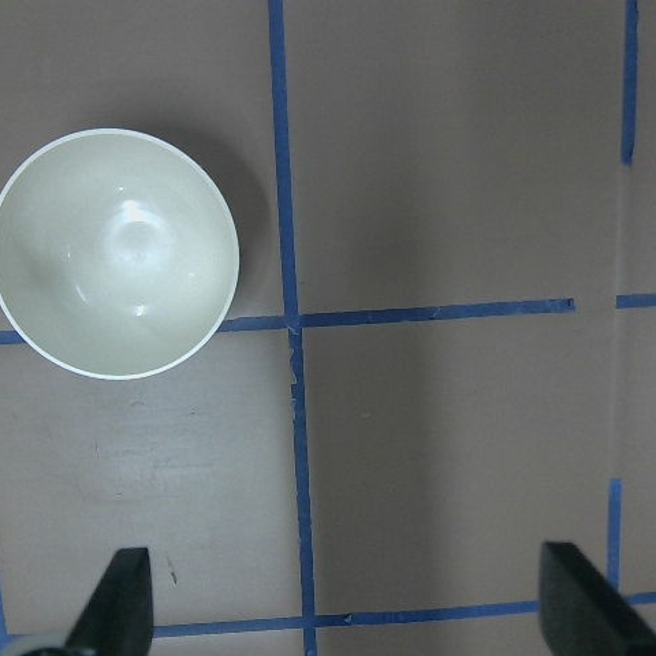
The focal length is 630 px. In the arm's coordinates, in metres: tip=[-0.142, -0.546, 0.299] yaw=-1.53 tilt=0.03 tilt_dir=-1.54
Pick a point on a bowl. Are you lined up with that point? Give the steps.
Bowl: pixel (114, 252)
Where the gripper would land: (298, 360)
Error right in the image ≈ -0.130 m
Error up in the image ≈ 0.082 m
Image right, in the arm's axes = (cos(yaw), sin(yaw)) = (cos(-1.53), sin(-1.53)) = (0.041, -0.999)
Image up, in the arm's axes = (-sin(yaw), cos(yaw)) = (0.999, 0.041)
Move = error right * image right + error up * image up = -0.130 * (0.041, -0.999) + 0.082 * (0.999, 0.041) = (0.077, 0.133) m
Goal = tip + move = (-0.142, -0.546) + (0.077, 0.133) = (-0.065, -0.413) m
Length of the move = sqrt(0.077^2 + 0.133^2) = 0.154 m
Lined up (within 0.02 m)? 0.154 >= 0.02, so no
